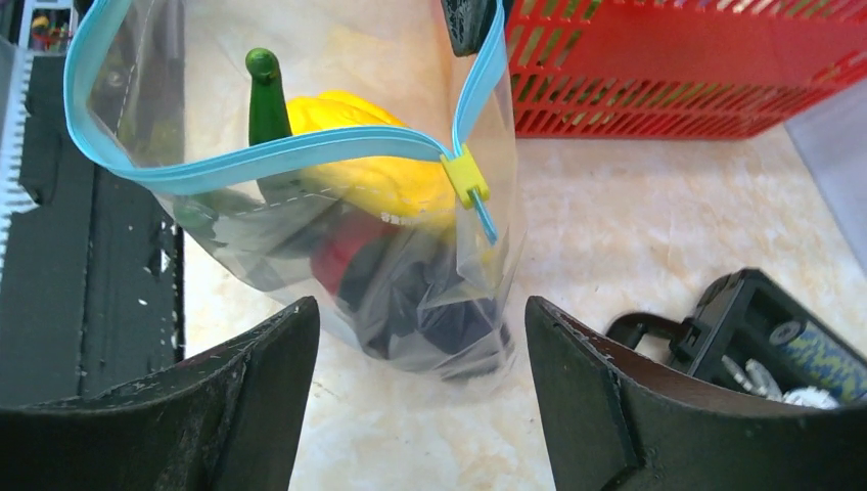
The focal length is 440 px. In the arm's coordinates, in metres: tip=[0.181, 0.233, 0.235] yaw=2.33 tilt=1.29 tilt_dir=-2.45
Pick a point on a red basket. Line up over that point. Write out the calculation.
Red basket: at (636, 69)
Going straight down, the gripper lands at: (360, 386)
Error right in the picture ≈ 0.195 m
Error up in the picture ≈ 0.241 m
Picture right, in the arm's axes = (cos(yaw), sin(yaw)) = (cos(2.33), sin(2.33)) = (-0.688, 0.725)
Picture up, in the arm's axes = (-sin(yaw), cos(yaw)) = (-0.725, -0.688)
Move = error right · picture right + error up · picture up = 0.195 · (-0.688, 0.725) + 0.241 · (-0.725, -0.688) = (-0.309, -0.024) m
Target = tip + move = (0.181, 0.233) + (-0.309, -0.024) = (-0.128, 0.209) m
Distance to move = √((-0.309)² + (-0.024)²) = 0.310 m
Lined up before the move (within 0.02 m)? 0.310 ≥ 0.02, so no
